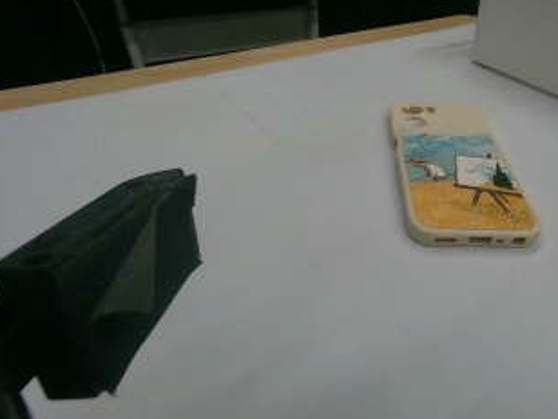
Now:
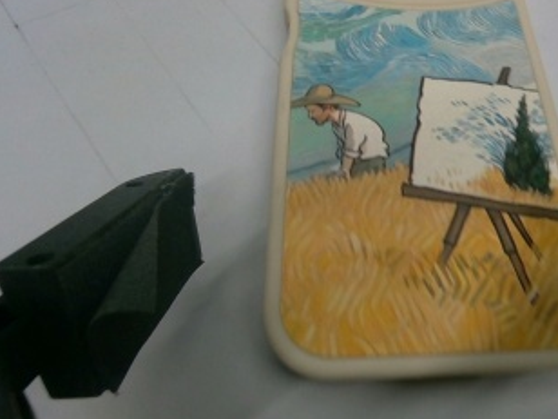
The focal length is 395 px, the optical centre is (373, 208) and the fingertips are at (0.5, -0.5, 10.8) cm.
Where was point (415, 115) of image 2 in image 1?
[454, 165]
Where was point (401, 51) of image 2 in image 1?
[445, 147]
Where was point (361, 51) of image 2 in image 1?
[429, 147]
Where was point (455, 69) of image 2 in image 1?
[468, 153]
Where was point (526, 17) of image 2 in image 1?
[495, 139]
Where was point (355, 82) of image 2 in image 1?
[429, 156]
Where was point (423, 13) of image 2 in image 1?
[451, 136]
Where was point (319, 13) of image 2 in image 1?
[409, 136]
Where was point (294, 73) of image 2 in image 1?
[403, 153]
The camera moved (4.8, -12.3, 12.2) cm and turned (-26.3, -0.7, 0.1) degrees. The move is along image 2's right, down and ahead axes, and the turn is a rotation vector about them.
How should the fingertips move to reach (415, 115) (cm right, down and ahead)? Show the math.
Match in image 1: (454, 165)
Lens distortion: small
Corrected for the turn = (454, 165) rotated by (26.3, 0.7, -0.1) degrees = (474, -44)
Shift in y = -44 - 115 = -159 px
Pixels from centre = -44 - 208 = -252 px
Depth = (focal length × move down - pixels from centre × move ahead) / shift = (395 × (-12.3) - (-252) × 12.2) / (-159) = (-4858.5 - (-3074.4)) / (-159) = -1784.1 / (-159) = 11.2 cm
Right of the camera = (x - centre x) × depth / focal length = (415 - 373) × 11.2 / 395 = 1.2 cm
Down from the camera = (y - centre y) × depth / focal length = (115 - 208) × 11.2 / 395 = -2.6 cm
Offset = (right, down, depth) - fingertips = (1.2, -2.6, 11.2) - (0.5, -0.5, 10.8) = (0.7, -2.1, 0.4) cm
Between the fingers? no
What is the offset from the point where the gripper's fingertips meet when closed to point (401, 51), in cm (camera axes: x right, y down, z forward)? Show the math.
Match in image 1: (445, 147)
Lens distortion: small
Corrected for the turn = (445, 147) rotated by (26.3, 0.7, -0.1) degrees = (465, -70)
Shift in y = -70 - 51 = -121 px
Pixels from centre = -70 - 208 = -278 px
Depth = (focal length × move down - pixels from centre × move ahead) / shift = (395 × (-12.3) - (-278) × 12.2) / (-121) = (-4858.5 - (-3391.6)) / (-121) = -1466.9 / (-121) = 12.1 cm
Right of the camera = (x - centre x) × depth / focal length = (401 - 373) × 12.1 / 395 = 0.9 cm
Down from the camera = (y - centre y) × depth / focal length = (51 - 208) × 12.1 / 395 = -4.8 cm
Offset = (right, down, depth) - fingertips = (0.9, -4.8, 12.1) - (0.5, -0.5, 10.8) = (0.4, -4.3, 1.3) cm
Between the fingers? no
